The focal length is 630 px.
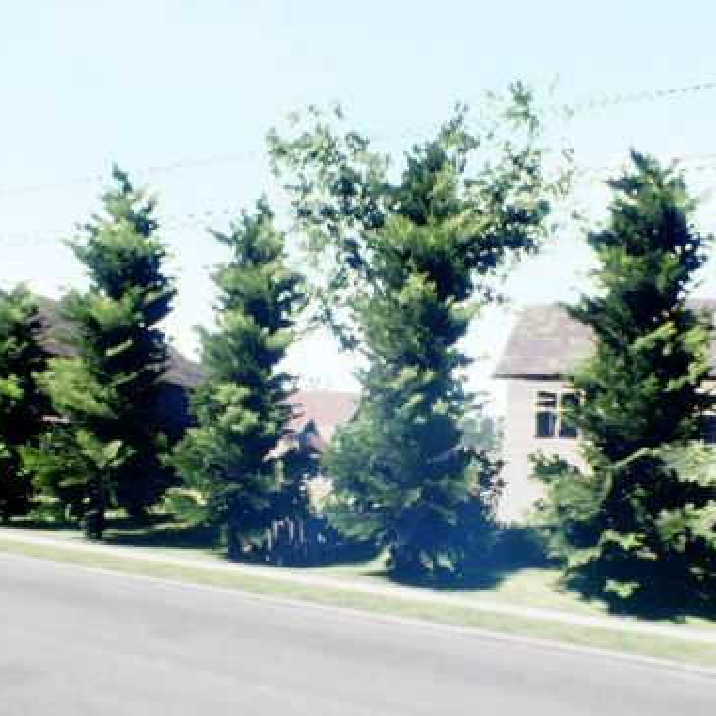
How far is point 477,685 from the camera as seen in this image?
7.71 metres

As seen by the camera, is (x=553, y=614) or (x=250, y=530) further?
(x=250, y=530)

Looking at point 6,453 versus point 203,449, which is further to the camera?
point 6,453

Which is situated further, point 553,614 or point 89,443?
point 89,443

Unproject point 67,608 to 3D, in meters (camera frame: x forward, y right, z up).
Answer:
(10.83, -5.08, -4.46)

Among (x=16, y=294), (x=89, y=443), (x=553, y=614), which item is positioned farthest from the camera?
(x=16, y=294)

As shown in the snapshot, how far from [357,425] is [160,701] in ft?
33.6

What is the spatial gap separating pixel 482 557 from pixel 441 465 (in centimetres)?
302

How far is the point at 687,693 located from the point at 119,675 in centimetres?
761

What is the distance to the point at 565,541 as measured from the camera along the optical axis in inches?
534

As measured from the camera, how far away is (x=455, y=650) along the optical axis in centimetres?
949

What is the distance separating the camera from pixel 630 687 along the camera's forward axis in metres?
7.98

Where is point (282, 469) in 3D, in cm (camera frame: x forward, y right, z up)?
(1948, -232, -358)

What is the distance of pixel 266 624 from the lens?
1051cm

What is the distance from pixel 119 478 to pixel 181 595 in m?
8.77

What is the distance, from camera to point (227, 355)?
19.8 m

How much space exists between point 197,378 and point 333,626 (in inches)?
1594

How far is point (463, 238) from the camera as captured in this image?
17707mm

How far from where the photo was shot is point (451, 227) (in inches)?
688

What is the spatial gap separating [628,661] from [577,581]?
18.4 feet

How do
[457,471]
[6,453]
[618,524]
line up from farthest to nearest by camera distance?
[6,453] → [457,471] → [618,524]

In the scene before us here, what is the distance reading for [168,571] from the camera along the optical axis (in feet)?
48.8

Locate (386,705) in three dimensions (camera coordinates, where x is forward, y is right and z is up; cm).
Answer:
(681, 33, -410)
